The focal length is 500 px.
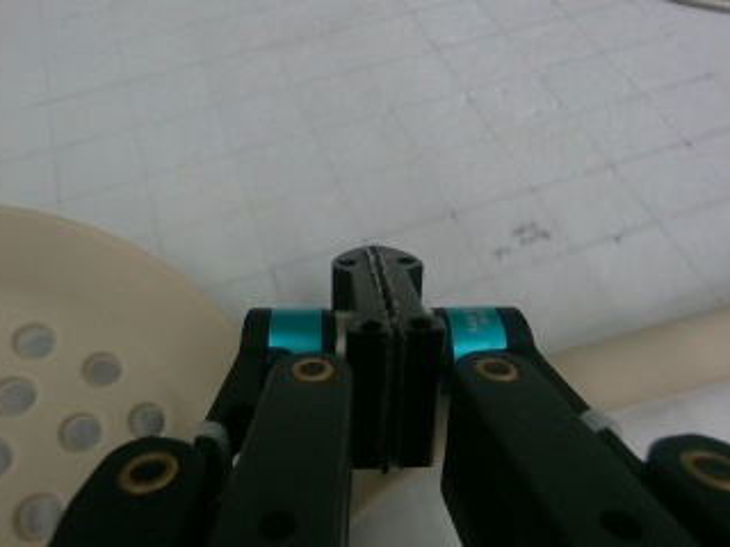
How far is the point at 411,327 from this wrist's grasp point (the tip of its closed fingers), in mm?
40

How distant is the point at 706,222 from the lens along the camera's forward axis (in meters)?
0.129

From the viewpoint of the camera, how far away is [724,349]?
10.7 centimetres

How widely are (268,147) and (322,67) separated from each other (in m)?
0.035

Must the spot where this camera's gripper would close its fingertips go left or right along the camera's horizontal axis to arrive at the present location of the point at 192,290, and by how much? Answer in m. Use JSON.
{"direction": "left", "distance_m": 0.033}

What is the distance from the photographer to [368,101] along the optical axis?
14.5 centimetres

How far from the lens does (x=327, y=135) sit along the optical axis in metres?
0.138

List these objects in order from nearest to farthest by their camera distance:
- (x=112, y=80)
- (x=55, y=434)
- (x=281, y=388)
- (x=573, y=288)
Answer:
(x=281, y=388) < (x=55, y=434) < (x=573, y=288) < (x=112, y=80)

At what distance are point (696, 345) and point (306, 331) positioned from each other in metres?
0.080

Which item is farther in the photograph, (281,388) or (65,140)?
(65,140)

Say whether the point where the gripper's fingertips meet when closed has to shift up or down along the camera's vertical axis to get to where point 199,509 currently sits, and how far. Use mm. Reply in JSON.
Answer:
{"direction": "down", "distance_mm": 19}

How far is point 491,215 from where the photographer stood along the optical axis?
0.127 metres

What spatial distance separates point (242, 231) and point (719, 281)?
113 millimetres

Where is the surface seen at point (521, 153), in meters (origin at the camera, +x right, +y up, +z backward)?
(0.042, 0.032, -0.138)

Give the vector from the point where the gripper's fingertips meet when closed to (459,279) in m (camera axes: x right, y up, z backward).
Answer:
(0.023, 0.005, -0.006)

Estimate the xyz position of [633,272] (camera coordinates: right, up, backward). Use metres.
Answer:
(0.062, 0.000, -0.122)

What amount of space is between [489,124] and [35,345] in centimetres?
12.6

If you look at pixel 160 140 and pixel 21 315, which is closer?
pixel 21 315

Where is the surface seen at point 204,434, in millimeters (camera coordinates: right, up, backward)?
(-21, -21, -62)

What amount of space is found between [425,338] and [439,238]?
0.055 meters

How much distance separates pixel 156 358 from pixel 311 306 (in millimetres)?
36

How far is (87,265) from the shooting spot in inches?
3.89

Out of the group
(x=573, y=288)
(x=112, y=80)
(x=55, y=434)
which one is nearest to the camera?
(x=55, y=434)

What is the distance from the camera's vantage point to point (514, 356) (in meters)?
0.071

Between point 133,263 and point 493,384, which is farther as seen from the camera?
point 133,263

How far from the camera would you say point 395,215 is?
126mm

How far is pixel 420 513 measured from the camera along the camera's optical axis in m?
0.088
